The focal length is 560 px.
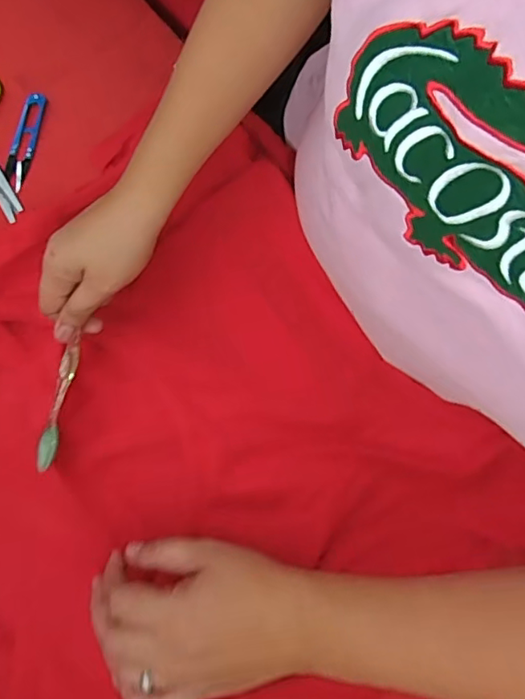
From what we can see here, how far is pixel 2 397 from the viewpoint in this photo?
1.620 feet

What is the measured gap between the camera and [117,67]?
1.724 feet

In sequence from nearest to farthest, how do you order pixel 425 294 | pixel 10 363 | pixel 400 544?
pixel 425 294 → pixel 10 363 → pixel 400 544

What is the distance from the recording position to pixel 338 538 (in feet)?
1.76

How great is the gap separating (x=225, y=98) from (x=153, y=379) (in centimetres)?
25.6

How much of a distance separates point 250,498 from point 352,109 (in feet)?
1.18

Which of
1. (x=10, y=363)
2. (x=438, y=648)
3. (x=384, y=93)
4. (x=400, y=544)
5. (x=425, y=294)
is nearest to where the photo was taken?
(x=384, y=93)

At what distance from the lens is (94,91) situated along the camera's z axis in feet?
1.71

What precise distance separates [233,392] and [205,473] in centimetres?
7.0

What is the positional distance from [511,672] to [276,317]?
0.924ft

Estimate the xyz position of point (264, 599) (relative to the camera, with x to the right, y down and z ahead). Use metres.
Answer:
(-0.004, 0.152, 0.424)

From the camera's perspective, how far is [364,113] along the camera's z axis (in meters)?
0.25

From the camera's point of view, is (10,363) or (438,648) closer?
(438,648)

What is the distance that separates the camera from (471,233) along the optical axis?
0.810 feet

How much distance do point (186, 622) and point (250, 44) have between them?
39.1 centimetres

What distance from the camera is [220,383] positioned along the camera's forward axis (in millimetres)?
527

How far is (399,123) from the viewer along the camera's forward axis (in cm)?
23.5

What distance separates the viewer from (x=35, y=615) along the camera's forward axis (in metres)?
0.51

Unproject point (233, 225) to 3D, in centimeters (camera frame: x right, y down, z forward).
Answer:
(-2.9, -11.9, 51.6)

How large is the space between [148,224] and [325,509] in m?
0.28

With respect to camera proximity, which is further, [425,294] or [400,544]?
[400,544]

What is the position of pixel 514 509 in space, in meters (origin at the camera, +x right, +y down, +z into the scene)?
(0.195, 0.114, 0.530)
